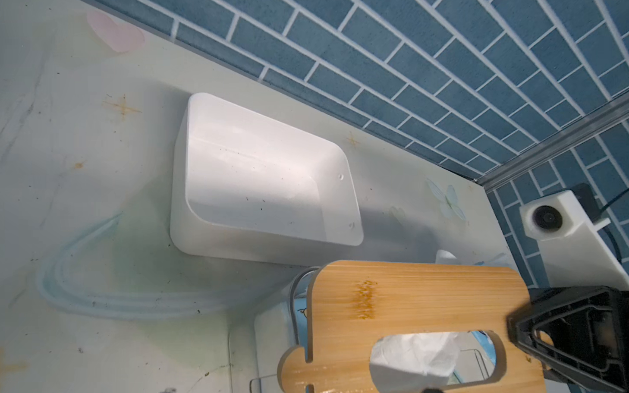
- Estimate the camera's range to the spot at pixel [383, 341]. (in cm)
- Estimated at 19.3 cm.
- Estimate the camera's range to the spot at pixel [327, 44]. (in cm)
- Estimated at 44.5 cm.
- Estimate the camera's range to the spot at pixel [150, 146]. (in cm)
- Estimated at 27.9 cm.
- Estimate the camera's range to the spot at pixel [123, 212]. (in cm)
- Estimated at 23.5 cm.
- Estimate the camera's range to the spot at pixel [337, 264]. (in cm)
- Estimated at 17.0 cm.
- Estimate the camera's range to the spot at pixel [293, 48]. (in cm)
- Estimated at 44.0 cm.
